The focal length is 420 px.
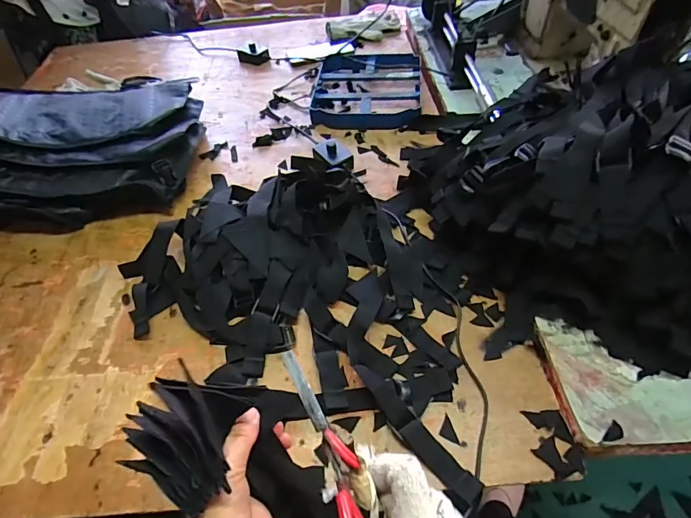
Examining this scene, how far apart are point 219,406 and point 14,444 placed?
1.055 ft

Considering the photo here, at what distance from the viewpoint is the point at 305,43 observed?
1.078 metres

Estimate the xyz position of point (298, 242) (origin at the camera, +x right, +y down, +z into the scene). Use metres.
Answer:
(-0.067, -0.022, 0.595)

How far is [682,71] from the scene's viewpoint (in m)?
0.569

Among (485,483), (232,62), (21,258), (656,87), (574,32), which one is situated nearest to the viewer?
(485,483)

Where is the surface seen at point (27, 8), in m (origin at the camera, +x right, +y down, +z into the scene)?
(-0.934, -0.734, 1.209)

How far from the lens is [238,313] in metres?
0.558

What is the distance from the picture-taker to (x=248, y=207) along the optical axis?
0.600 meters

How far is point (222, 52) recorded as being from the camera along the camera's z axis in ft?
3.640

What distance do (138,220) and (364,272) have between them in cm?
40.1

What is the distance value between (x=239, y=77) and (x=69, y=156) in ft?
1.502

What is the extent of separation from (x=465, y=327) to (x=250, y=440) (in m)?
0.318

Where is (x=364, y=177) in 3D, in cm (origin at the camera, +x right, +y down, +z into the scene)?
(3.2, -14.2, 74.2)

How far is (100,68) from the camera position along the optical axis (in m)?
1.087

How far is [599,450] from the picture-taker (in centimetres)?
43.8

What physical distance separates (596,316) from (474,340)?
0.447 feet

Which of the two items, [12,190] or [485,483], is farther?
[12,190]

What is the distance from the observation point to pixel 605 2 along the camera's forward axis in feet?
2.375

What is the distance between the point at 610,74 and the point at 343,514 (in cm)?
68.5

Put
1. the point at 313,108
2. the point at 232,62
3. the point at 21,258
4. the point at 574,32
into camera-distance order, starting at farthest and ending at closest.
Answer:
1. the point at 232,62
2. the point at 574,32
3. the point at 313,108
4. the point at 21,258

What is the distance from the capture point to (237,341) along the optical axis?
527 millimetres

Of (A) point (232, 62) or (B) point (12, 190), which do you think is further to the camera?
(A) point (232, 62)

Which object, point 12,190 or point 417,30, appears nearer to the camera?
point 12,190
